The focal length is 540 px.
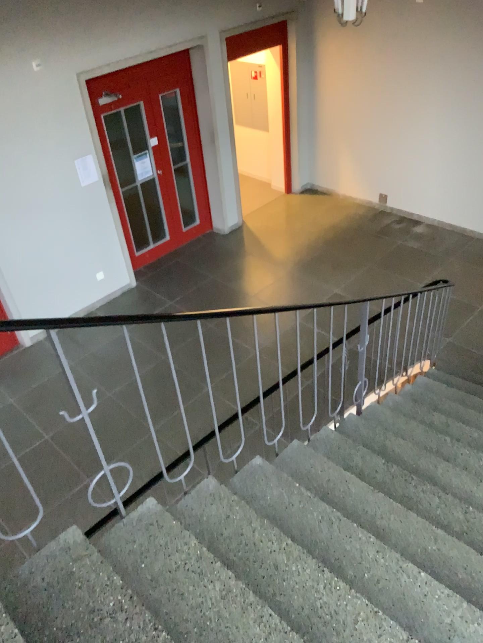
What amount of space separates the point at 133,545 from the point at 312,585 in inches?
25.9

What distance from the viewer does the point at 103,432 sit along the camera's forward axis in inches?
169

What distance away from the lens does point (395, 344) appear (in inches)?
146

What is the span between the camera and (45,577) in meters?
1.69

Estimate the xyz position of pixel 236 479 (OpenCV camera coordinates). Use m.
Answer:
(-0.02, 0.76, 2.48)

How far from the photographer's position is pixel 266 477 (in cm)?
248

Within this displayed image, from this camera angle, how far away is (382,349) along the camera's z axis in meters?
3.57

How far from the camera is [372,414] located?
358 centimetres

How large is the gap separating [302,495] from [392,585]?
52cm

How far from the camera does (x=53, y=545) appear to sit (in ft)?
5.95

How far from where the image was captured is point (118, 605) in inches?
63.5

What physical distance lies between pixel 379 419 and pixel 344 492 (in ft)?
3.54

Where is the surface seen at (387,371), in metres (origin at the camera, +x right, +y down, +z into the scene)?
(1.03, 0.40, 3.76)

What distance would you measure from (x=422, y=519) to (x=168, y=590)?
1285mm

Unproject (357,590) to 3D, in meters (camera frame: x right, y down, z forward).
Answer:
(0.44, 1.04, 2.03)

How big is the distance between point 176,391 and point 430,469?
5.51 ft

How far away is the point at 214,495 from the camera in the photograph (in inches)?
90.6
